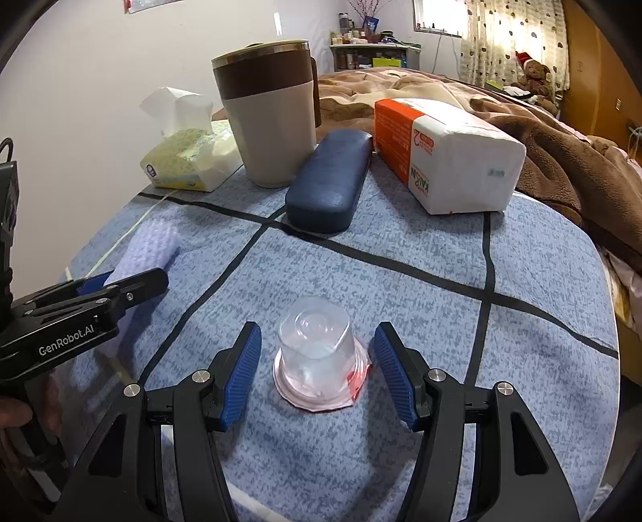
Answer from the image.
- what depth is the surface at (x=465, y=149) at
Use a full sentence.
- The surface at (x=465, y=149) has a depth from the camera of 12.8cm.
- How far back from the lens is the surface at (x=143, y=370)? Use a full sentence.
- The camera sees the surface at (x=143, y=370) at a depth of 11.7cm.
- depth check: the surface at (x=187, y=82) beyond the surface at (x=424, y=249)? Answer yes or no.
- yes
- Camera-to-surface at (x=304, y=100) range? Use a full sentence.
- Relative to the camera, the surface at (x=304, y=100) sits at a depth of 17.1cm.
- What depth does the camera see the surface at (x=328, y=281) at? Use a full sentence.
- The surface at (x=328, y=281) sits 14.6cm from the camera.
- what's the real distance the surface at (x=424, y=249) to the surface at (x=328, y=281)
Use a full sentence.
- The vector from the surface at (x=424, y=249) to the surface at (x=328, y=281) has a length of 6.7cm.
